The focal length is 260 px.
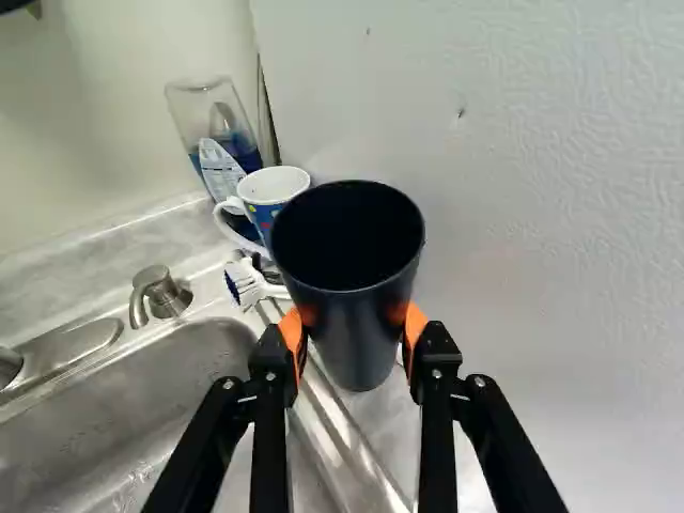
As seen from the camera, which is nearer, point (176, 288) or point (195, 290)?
point (176, 288)

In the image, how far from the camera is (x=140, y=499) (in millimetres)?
365

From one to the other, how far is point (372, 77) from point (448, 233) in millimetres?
120

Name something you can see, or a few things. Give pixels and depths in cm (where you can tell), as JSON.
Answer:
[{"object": "cup", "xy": [357, 342]}, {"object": "white mug", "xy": [250, 197], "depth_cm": 30.3}]

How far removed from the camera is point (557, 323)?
14.2cm

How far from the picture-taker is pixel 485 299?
0.178m

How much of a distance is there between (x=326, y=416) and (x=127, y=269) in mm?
361

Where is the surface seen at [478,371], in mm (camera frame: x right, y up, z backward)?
(108, -89, -218)

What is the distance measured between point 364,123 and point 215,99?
206 millimetres

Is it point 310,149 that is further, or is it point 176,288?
point 176,288

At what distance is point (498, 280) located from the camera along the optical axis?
162mm

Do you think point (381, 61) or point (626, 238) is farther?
point (381, 61)

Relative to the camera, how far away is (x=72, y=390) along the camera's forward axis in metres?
0.294

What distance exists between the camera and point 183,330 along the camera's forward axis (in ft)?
1.128

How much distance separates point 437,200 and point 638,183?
0.097 meters

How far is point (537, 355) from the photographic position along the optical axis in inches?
6.37

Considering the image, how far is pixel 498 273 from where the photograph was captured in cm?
16.0

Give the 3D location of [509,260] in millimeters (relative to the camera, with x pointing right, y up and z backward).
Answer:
(92, 4, -150)
